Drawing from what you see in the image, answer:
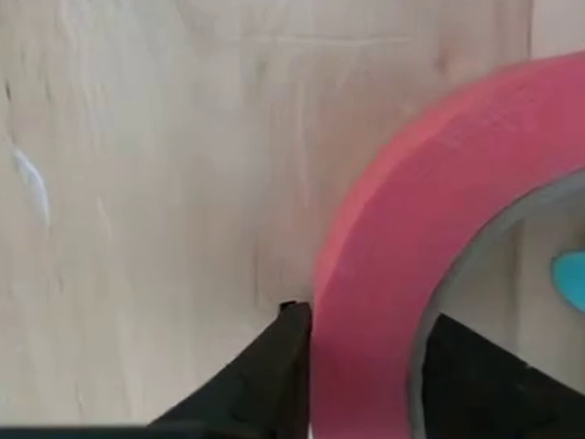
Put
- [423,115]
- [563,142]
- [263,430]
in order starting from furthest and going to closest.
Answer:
[423,115]
[563,142]
[263,430]

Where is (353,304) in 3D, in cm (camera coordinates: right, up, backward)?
(1.0, -1.4, -8.4)

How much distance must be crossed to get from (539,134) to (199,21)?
2.69 inches

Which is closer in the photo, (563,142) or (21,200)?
(563,142)

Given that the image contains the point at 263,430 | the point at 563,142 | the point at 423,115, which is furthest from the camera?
the point at 423,115

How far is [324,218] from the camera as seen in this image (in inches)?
4.38

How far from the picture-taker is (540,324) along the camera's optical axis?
0.376ft

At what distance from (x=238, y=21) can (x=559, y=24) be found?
0.215ft

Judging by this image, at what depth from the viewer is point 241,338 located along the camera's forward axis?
117 mm

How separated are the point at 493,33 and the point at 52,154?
96 mm

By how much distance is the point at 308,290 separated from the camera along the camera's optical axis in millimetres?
115

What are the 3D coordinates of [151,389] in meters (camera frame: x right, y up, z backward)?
(-0.034, -0.041, -0.120)

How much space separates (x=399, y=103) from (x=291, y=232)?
36 mm

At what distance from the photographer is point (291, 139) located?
0.354 ft

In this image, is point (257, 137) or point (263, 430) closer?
point (263, 430)

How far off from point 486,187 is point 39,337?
10.3cm

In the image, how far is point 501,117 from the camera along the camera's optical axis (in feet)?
0.254

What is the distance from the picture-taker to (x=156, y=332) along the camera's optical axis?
4.63 inches

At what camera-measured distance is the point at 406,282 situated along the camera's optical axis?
0.272ft

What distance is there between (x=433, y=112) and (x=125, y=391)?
0.094 metres

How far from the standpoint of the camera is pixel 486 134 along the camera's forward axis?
78mm

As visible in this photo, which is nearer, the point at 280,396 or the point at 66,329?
the point at 280,396

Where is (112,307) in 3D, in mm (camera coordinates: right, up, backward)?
(-41, -20, -117)
